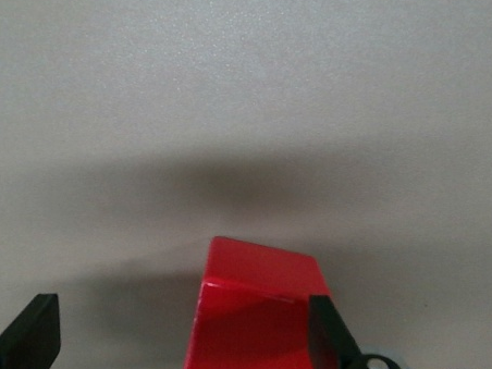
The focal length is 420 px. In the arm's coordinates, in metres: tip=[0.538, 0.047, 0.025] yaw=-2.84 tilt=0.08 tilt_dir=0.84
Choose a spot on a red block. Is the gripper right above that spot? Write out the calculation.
Red block: at (247, 355)
Where the gripper would land: (194, 268)
Error right in the picture ~ 0.024 m
Error up in the picture ~ -0.014 m
Picture right, in the arm's axes = (cos(yaw), sin(yaw)) = (cos(-2.84), sin(-2.84)) = (-0.955, -0.297)
Picture up, in the arm's axes = (-sin(yaw), cos(yaw)) = (0.297, -0.955)
Move = error right * picture right + error up * picture up = 0.024 * (-0.955, -0.297) + (-0.014) * (0.297, -0.955) = (-0.027, 0.006) m
New position = tip + move = (0.538, 0.047) + (-0.027, 0.006) = (0.511, 0.053) m
Length of the move = sqrt((-0.027)**2 + 0.006**2) = 0.028 m
Lined up (within 0.02 m)? 0.028 >= 0.02, so no
